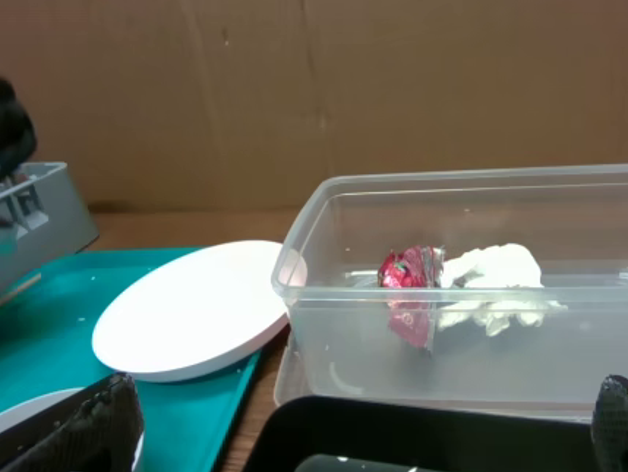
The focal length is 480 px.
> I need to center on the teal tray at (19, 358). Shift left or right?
left
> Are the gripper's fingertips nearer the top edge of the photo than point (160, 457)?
yes
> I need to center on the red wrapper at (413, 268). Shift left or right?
right
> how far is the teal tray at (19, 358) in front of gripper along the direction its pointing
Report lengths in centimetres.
about 25.0 centimetres
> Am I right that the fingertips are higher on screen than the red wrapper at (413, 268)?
no
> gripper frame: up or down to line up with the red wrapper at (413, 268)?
down
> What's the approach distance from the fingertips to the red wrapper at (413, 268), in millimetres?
about 281 millimetres
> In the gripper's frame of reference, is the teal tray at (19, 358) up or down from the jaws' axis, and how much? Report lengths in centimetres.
down by 20.4 centimetres
